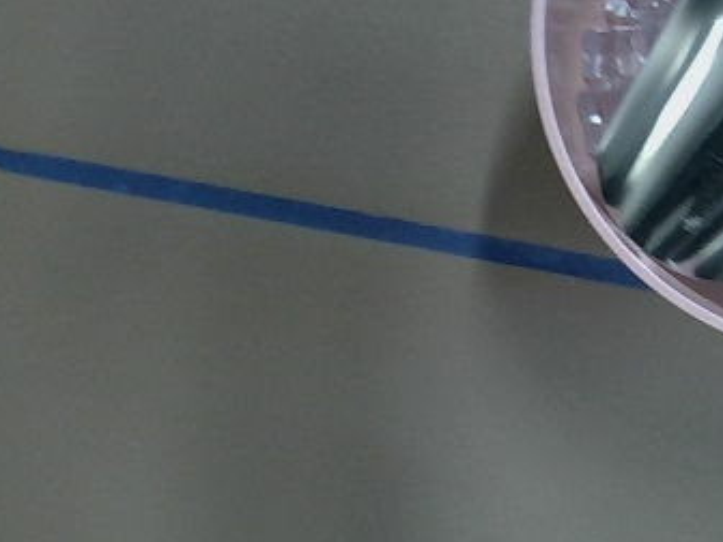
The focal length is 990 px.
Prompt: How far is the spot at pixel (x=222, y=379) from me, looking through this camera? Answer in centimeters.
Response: ~40.2 centimeters

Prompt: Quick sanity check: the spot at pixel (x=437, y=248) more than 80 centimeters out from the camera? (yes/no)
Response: No

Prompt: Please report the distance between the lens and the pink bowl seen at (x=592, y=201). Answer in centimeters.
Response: ~30.2 centimeters

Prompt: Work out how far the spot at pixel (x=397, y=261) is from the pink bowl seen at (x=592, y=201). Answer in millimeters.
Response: ~111 millimeters

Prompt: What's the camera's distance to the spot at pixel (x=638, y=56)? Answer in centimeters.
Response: ~35.3 centimeters

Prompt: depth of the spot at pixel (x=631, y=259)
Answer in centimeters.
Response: ~29.4 centimeters

